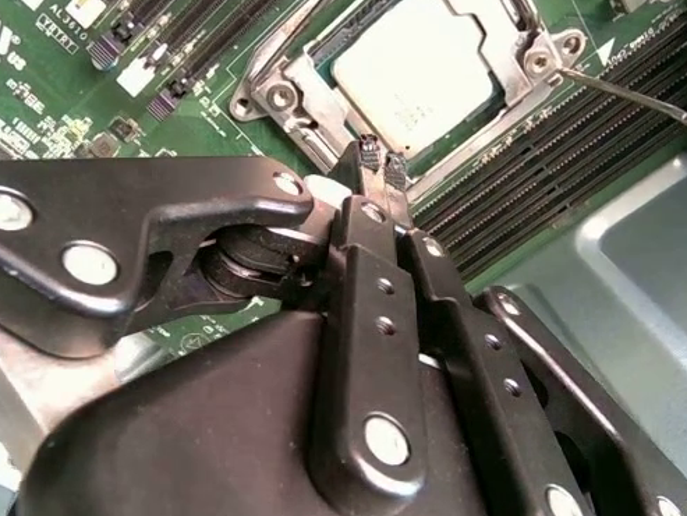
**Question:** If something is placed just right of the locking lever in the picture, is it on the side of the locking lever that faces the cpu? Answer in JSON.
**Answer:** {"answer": "no"}

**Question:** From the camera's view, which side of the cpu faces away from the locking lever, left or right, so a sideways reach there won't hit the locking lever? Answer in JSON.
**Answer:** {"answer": "left"}

